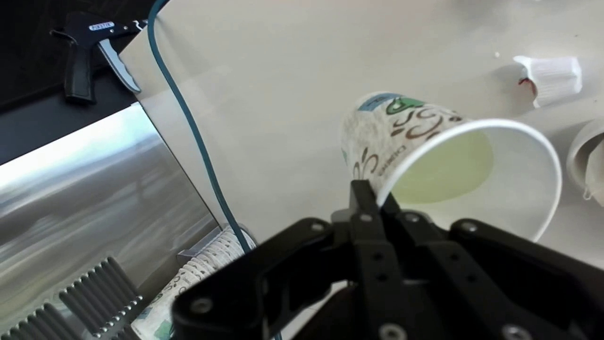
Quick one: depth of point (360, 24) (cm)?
33.8 centimetres

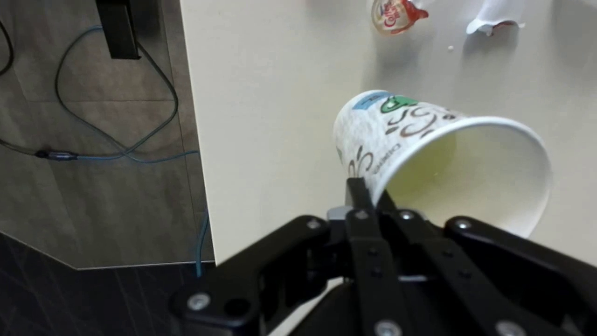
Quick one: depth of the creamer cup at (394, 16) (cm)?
22.4 centimetres

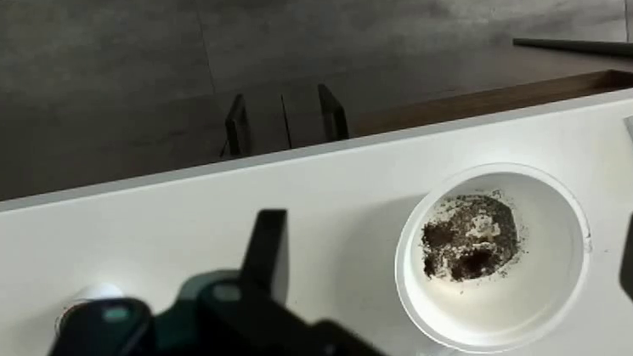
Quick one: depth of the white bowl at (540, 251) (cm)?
50.2 centimetres

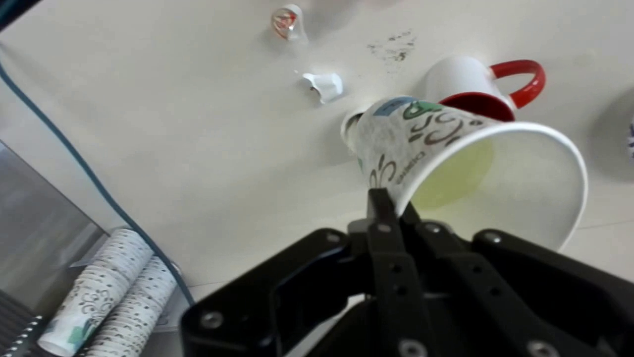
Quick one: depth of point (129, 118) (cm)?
57.6 centimetres

